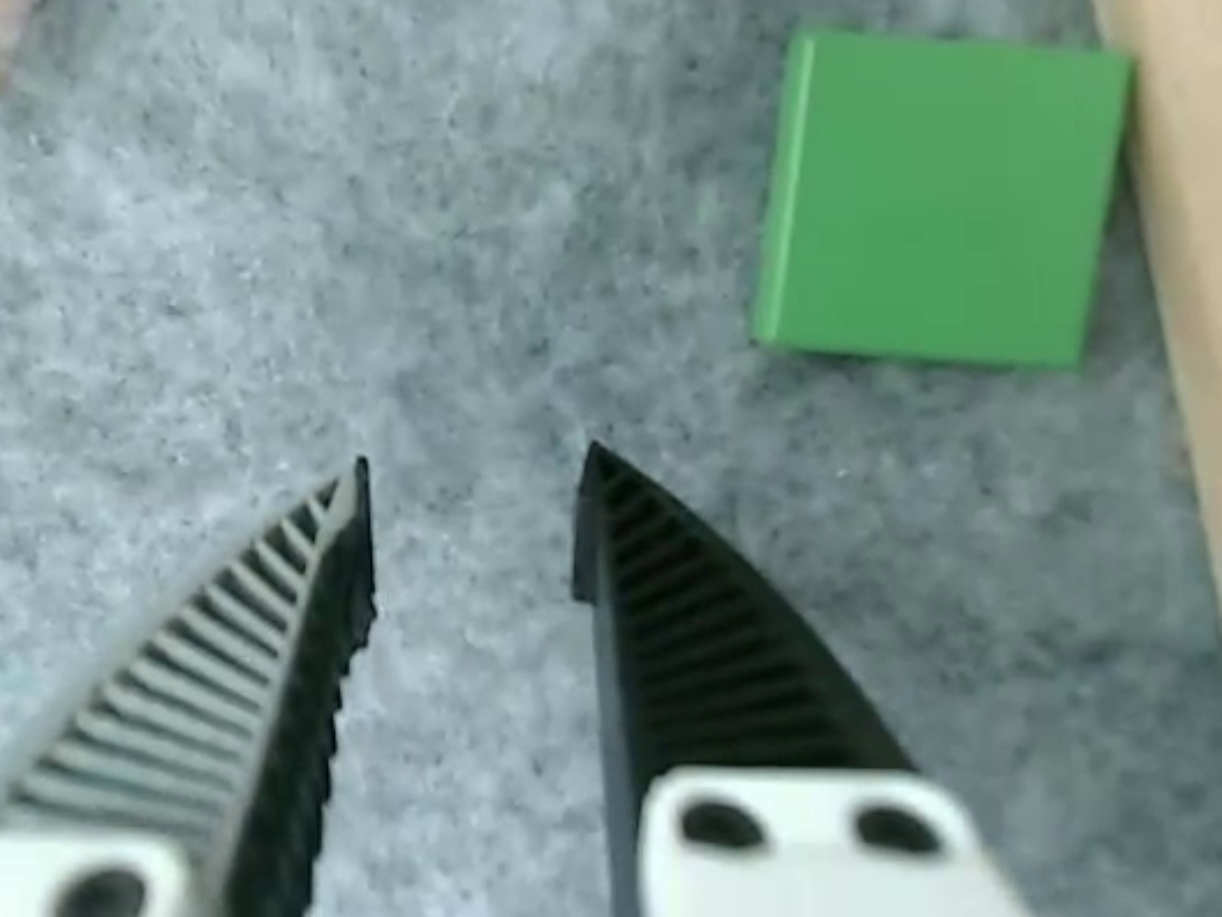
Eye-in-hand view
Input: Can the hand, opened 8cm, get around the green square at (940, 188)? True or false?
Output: true
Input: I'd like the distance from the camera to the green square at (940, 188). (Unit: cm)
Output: 11.7cm or so.
